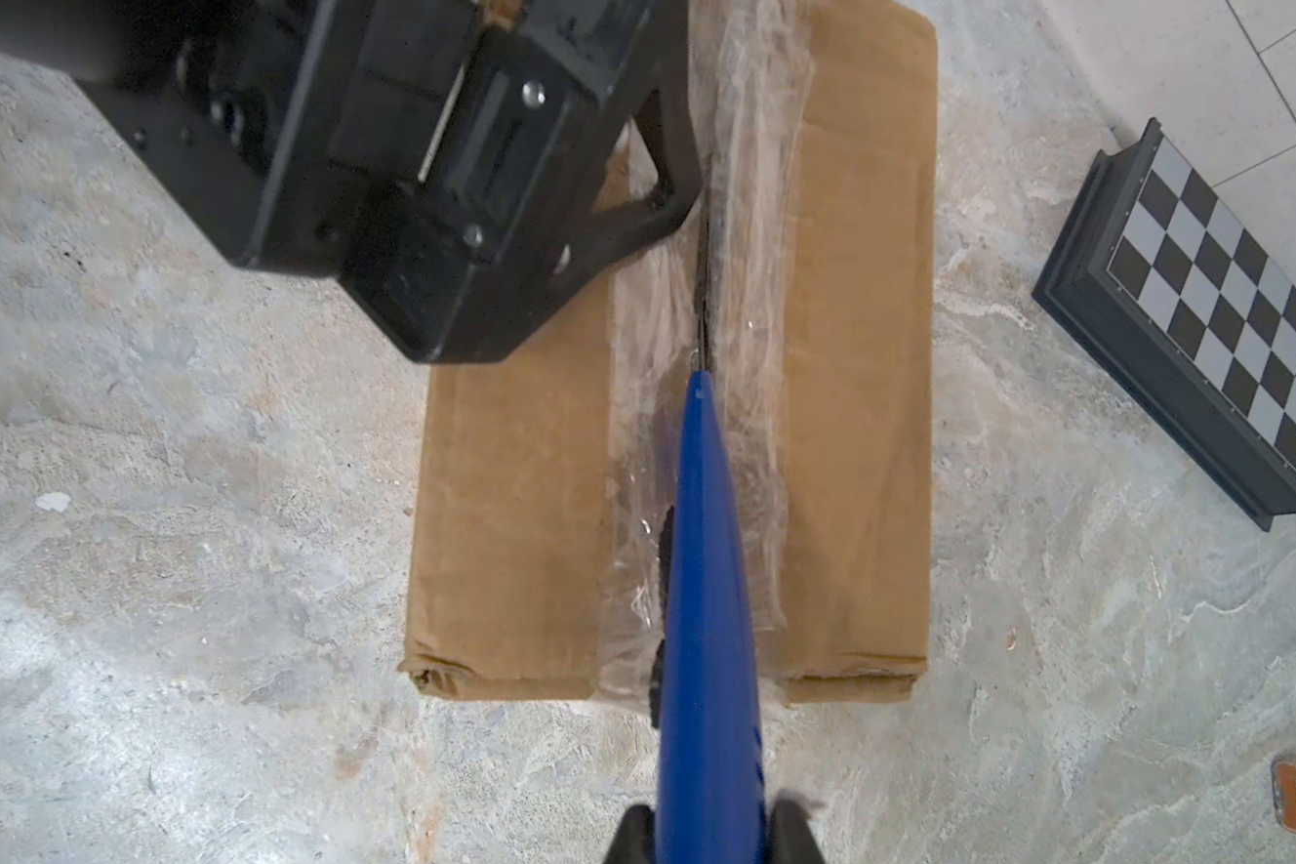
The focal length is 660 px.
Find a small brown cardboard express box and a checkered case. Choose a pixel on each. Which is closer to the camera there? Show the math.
Small brown cardboard express box: at (528, 541), depth: about 14.3 cm
Checkered case: at (1165, 289), depth: about 40.2 cm
Compare the depths: 14.3 < 40.2
Closer: small brown cardboard express box
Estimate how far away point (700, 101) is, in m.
0.17
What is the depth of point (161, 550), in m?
0.25
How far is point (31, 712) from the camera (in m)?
0.23
